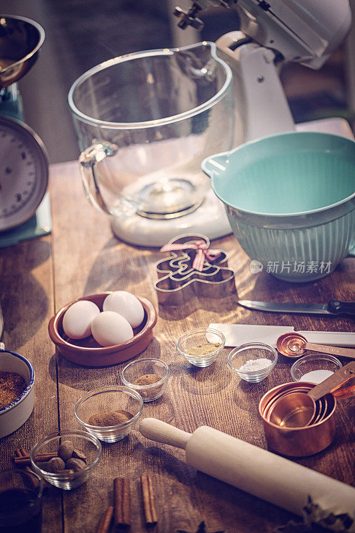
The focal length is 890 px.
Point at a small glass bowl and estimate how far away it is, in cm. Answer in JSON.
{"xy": [53, 446], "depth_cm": 92.3}
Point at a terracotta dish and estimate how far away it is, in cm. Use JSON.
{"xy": [89, 344], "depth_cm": 104.2}
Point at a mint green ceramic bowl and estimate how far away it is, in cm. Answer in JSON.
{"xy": [290, 201], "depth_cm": 116.5}
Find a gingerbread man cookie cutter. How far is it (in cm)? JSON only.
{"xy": [192, 271], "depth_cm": 110.8}
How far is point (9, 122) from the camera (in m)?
1.229
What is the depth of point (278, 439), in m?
0.876
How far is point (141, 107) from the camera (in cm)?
132.5
